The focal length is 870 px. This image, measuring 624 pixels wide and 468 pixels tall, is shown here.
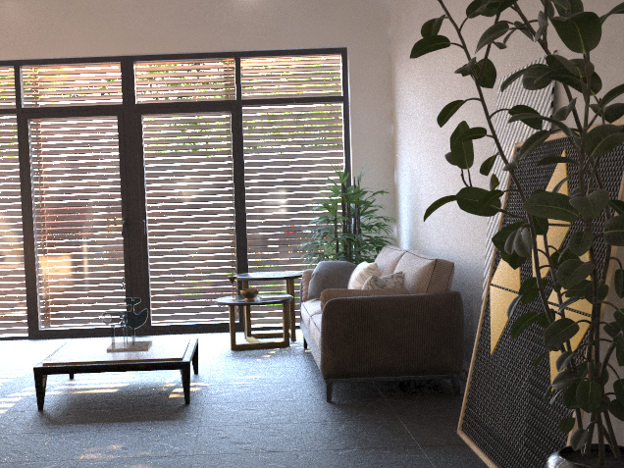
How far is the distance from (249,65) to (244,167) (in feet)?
3.48

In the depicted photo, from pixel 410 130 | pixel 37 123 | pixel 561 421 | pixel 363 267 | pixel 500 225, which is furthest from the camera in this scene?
pixel 37 123

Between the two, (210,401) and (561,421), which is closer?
(561,421)

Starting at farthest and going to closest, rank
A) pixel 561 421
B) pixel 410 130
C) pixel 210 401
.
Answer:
pixel 410 130, pixel 210 401, pixel 561 421

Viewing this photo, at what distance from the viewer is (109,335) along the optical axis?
899 centimetres

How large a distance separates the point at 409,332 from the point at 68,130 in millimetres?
4872

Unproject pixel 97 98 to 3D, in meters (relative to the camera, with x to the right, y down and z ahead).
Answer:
(-2.24, -1.41, 8.98)

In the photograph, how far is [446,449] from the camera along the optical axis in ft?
15.0

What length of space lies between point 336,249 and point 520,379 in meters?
4.41

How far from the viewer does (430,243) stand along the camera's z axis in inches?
294

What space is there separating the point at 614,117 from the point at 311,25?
6268 millimetres

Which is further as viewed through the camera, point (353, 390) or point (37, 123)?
point (37, 123)

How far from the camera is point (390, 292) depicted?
586 cm

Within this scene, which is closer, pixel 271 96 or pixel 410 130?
pixel 410 130

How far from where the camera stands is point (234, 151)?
9033 mm

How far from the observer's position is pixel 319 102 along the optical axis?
9109mm

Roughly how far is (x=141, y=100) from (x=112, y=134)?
473mm

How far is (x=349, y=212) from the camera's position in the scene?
328 inches

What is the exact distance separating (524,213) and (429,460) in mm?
1340

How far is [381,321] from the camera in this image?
18.7ft

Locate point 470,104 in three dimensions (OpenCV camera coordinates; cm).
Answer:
(107, -88, 604)

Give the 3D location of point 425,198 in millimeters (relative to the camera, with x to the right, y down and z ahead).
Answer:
(973, -303, 7612)

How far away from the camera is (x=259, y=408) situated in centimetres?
558
